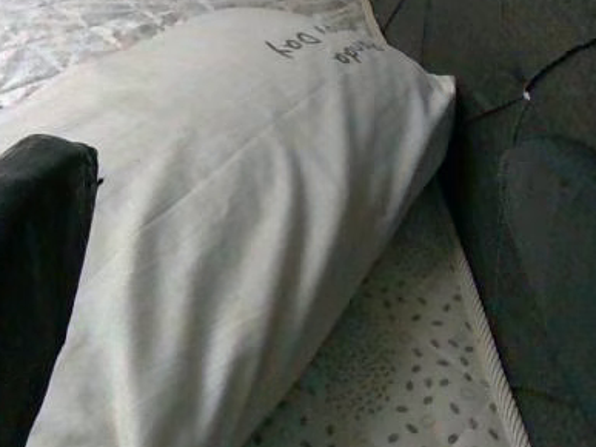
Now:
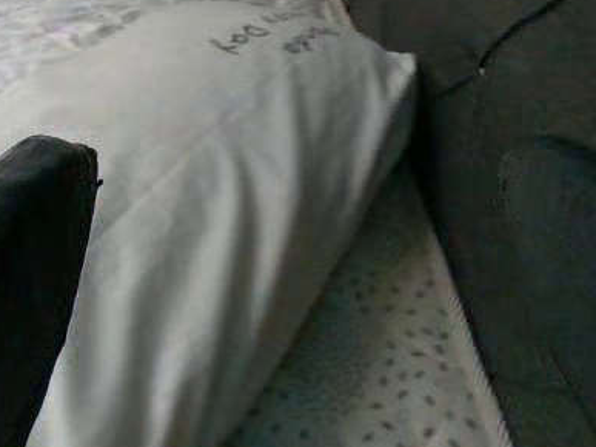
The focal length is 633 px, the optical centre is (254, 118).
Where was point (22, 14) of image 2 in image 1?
[65, 6]
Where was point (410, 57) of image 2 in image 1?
[450, 79]
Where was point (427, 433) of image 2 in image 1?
[450, 439]
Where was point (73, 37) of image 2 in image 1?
[114, 33]
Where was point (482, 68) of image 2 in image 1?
[529, 92]
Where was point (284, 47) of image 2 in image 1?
[335, 56]
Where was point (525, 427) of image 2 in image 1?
[550, 441]
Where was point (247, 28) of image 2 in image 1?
[300, 35]
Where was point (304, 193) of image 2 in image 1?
[351, 194]
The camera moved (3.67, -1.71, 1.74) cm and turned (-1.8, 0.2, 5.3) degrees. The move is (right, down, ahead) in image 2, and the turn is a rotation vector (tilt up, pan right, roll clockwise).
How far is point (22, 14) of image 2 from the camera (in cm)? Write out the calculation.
Same point in image 1: (65, 6)
Lens distortion: small
Corrected for the turn = (65, 6) rotated by (1.8, -0.2, -5.3) degrees = (51, 3)
Parallax in x = 51 - 22 = 29 px
Pixels from centre = 51 - 254 = -203 px
Depth = (focal length * move right - pixels from centre * move ahead) / parallax = (633 * 3.67 - (-203) * 1.74) / 29 = (2323.11 - (-353.22)) / 29 = 2676.33 / 29 = 92.3 cm
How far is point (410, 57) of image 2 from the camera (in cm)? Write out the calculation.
Same point in image 1: (450, 79)
Lens distortion: small
Corrected for the turn = (450, 79) rotated by (1.8, -0.2, -5.3) degrees = (443, 41)
Parallax in x = 443 - 410 = 33 px
Pixels from centre = 443 - 254 = 189 px
Depth = (focal length * move right - pixels from centre * move ahead) / parallax = (633 * 3.67 - 189 * 1.74) / 33 = (2323.11 - 328.86) / 33 = 1994.25 / 33 = 60.4 cm
